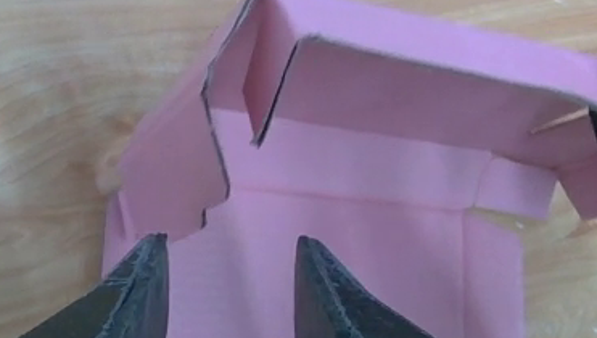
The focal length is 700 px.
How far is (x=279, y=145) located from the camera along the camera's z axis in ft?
0.776

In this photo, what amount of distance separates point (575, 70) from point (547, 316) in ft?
0.444

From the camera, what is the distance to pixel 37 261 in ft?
0.651

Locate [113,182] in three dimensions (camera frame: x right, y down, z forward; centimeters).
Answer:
(-5.8, 0.4, 21.2)

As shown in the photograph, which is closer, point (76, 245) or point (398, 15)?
point (398, 15)

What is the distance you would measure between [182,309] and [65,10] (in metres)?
0.102

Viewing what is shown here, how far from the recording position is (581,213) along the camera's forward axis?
0.267 m

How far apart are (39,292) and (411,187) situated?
0.133 metres

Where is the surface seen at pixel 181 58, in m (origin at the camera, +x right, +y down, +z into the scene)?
(-0.040, -0.037, 0.230)

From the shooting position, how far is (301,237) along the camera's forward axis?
15.7 cm

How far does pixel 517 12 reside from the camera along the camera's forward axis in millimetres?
301

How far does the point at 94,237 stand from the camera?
0.679 feet

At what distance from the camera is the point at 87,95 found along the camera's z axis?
21.4 centimetres

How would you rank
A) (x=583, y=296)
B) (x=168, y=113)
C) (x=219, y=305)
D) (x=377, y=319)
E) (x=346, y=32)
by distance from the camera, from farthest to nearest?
(x=583, y=296) → (x=219, y=305) → (x=168, y=113) → (x=346, y=32) → (x=377, y=319)

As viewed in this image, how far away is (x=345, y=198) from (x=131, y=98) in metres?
0.081

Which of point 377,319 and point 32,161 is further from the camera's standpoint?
point 32,161

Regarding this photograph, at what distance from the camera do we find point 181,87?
17.3 cm
